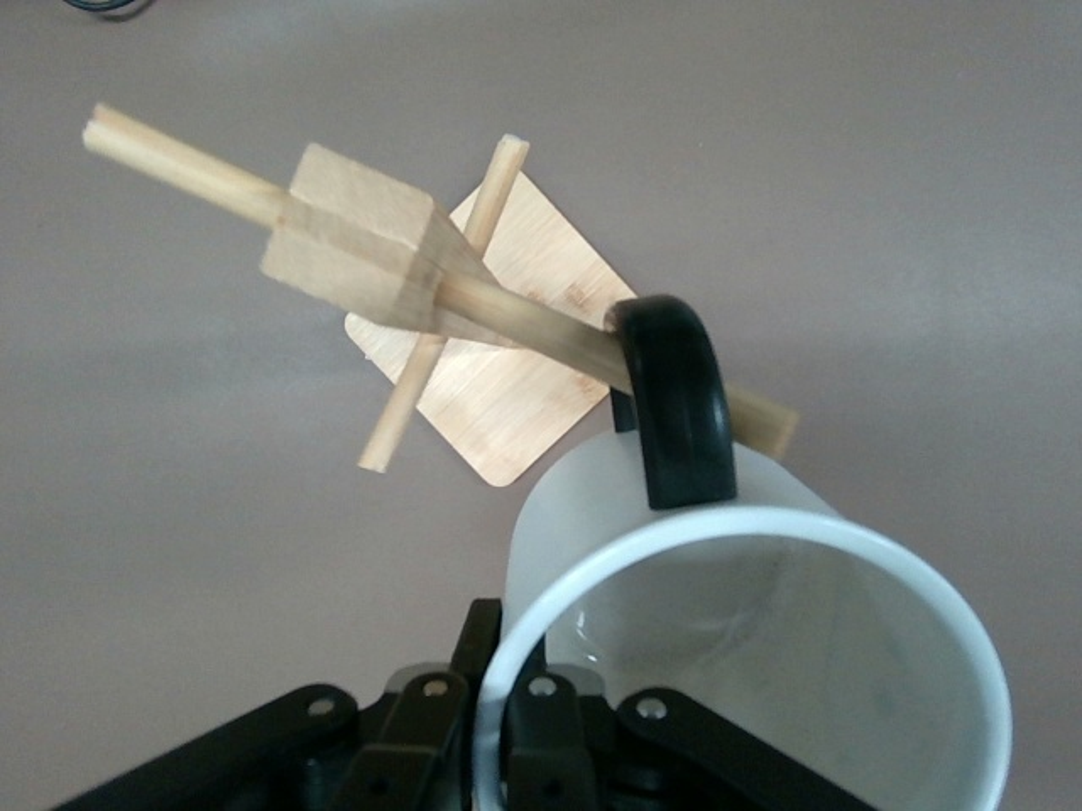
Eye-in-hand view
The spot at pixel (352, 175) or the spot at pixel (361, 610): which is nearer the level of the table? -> The spot at pixel (361, 610) is lower.
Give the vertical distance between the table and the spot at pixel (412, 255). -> It's 0.34 metres up.
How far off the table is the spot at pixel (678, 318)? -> It's 0.34 metres up.
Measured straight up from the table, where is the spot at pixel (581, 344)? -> Its height is 0.32 metres.
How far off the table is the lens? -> The camera is at 0.46 metres.
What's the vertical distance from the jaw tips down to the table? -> The tips are 0.30 metres up.
